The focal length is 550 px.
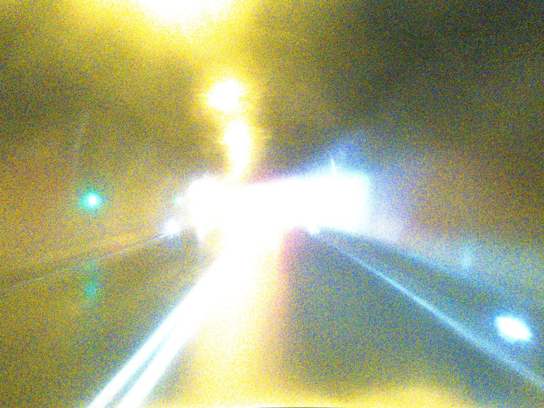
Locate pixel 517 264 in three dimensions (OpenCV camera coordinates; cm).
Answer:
(395, 92, 864)

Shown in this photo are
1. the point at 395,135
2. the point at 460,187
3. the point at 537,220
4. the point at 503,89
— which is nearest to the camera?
the point at 537,220

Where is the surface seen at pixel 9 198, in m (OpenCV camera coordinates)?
(-6.39, -0.13, 13.71)

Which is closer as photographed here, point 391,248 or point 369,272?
point 369,272

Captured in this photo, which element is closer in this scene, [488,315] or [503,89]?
[488,315]

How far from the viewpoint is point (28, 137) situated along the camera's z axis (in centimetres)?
1428

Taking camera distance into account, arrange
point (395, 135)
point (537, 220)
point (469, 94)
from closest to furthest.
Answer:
point (537, 220), point (469, 94), point (395, 135)

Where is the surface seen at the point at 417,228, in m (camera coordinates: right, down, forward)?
(3.87, 0.63, 14.41)

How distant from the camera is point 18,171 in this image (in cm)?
1392

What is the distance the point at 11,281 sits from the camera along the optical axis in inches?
400

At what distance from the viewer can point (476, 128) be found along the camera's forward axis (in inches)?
424

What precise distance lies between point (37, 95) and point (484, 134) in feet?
35.3

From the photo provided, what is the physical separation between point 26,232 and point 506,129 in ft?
38.4

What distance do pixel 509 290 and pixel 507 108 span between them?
2.92m

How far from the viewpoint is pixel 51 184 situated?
16.0m

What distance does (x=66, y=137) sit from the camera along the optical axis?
17.1m

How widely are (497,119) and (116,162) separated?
55.9 ft

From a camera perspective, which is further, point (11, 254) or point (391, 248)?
point (391, 248)

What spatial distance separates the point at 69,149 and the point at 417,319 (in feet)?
42.7

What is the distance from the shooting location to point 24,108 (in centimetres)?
1382

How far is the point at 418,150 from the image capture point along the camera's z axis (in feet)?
47.3

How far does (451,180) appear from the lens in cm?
1267

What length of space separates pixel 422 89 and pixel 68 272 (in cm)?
918
